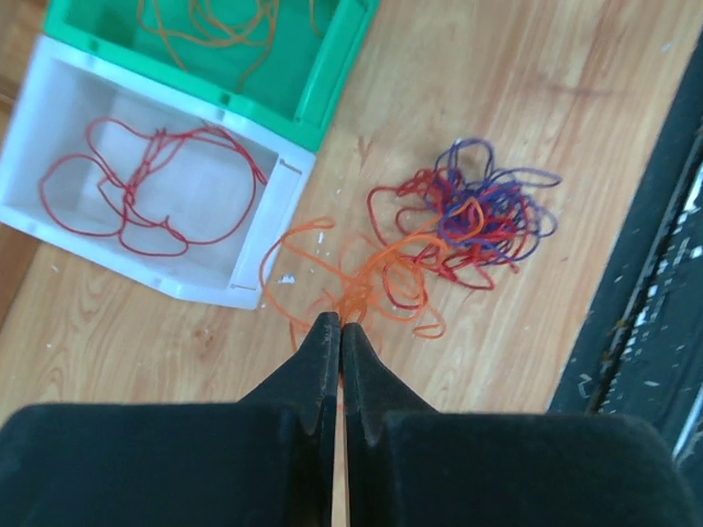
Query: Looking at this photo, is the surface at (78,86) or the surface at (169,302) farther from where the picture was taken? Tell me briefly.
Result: The surface at (169,302) sits farther back.
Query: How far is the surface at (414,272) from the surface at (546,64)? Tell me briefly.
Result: Approximately 183 millimeters.
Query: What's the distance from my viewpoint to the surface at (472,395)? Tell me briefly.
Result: Roughly 372 millimeters.
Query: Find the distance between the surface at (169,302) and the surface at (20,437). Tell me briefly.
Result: Around 368 millimeters.
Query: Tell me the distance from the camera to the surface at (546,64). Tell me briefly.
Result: Close to 354 millimeters.
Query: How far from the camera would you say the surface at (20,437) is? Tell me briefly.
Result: The depth is 32 millimeters.
